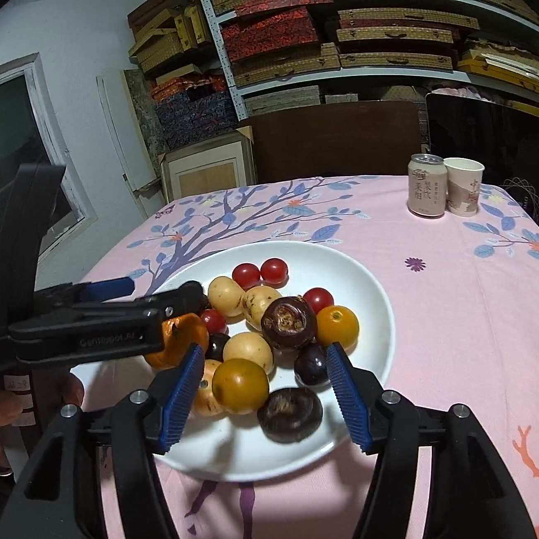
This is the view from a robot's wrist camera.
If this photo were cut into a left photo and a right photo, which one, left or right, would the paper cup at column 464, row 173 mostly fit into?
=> right
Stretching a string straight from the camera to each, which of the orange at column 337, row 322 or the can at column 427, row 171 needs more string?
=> the can
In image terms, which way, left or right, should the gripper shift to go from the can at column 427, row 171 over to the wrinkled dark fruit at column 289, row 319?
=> left
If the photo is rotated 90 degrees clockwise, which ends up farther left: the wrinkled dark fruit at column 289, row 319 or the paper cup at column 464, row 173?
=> the wrinkled dark fruit
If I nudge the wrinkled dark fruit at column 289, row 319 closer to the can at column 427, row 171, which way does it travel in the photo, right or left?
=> right
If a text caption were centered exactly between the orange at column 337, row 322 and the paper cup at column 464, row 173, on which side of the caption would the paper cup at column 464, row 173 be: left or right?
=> right
